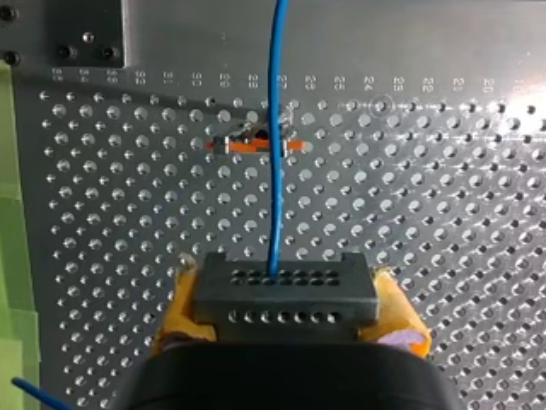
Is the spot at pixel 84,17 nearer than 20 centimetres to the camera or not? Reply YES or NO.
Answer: NO
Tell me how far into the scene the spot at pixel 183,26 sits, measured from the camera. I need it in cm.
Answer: It's roughly 35.6 centimetres from the lens.
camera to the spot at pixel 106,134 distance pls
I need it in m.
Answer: Looks like 0.377 metres.
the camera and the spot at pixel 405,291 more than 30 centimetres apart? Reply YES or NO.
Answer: YES
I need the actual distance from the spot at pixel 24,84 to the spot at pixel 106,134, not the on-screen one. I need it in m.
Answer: About 0.066 metres.
